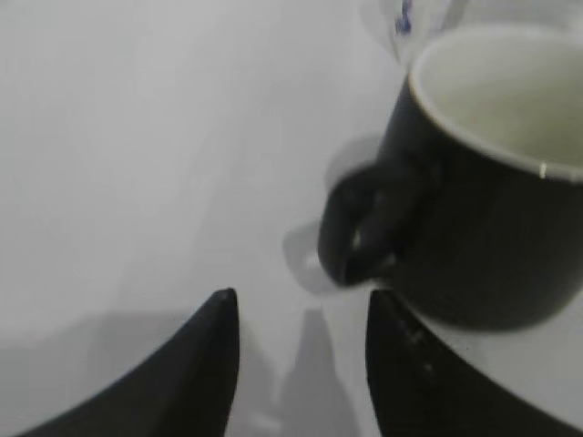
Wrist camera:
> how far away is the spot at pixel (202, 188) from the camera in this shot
The spot at pixel (202, 188) sits about 21.9 cm away.
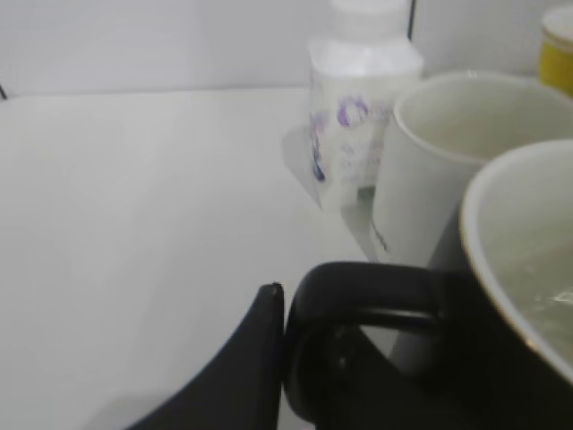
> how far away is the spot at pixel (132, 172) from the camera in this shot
The spot at pixel (132, 172) sits about 31.9 cm away.
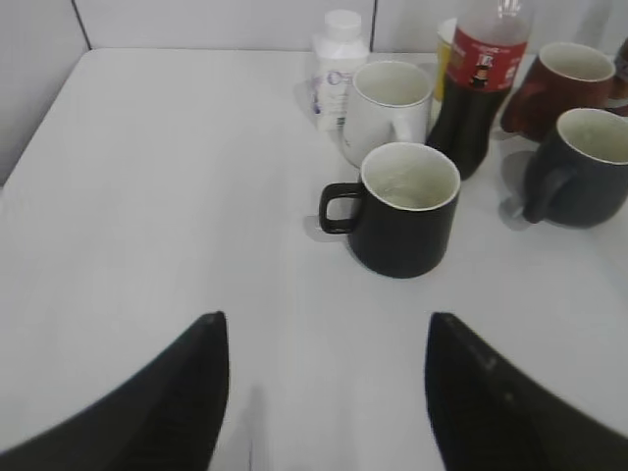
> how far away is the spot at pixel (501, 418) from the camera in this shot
The spot at pixel (501, 418) sits about 7.5 cm away.
